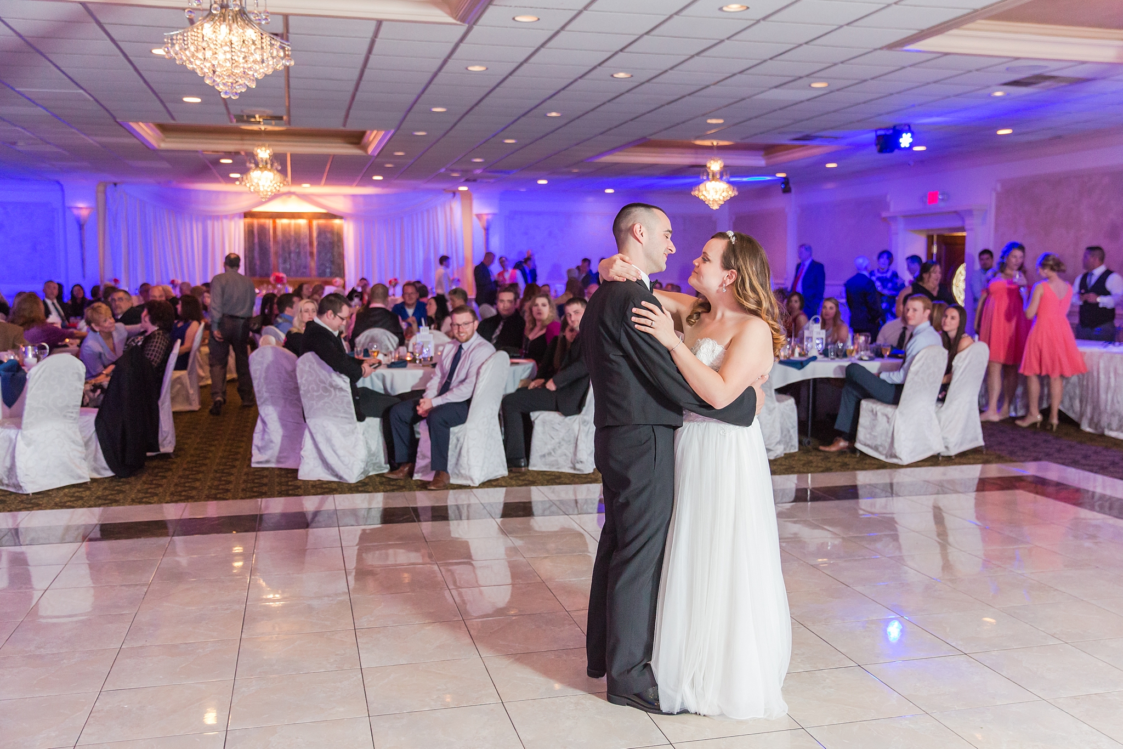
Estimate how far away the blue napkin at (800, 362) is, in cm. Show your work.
Opposite edges: (778, 362), (817, 358)
Actual span: about 29.9 cm
Span in pixels = sqrt((817 - 778)^2 + (362 - 358)^2) = 39 px
Focal length: about 910 px
Depth = focal length * actual span / span in pixels = 910 * 29.9 / 39 = 697.7 cm
